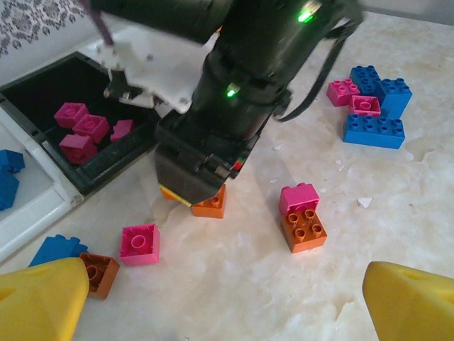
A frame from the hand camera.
(1) After turning this image a quarter turn counterclockwise, is the pink brick at 139,248 above or below the orange lego at 211,207?
Solution: Below
(2) Which of the two gets the smaller horizontal pixel coordinate, the orange lego at 211,207 or the orange-brown lego at 303,230?
Solution: The orange lego
(3) If we cropped this photo down to only its right half, would the black rectangular plastic tray at 74,78 still be in it?
Solution: No
(4) In the camera view, which side of the pink brick at 139,248, right or left, faces away from the gripper?
Solution: Left
(5) From the camera's view, which way would the orange-brown lego at 303,230 have to be slid to move it away from the gripper, left or right?
Solution: Right
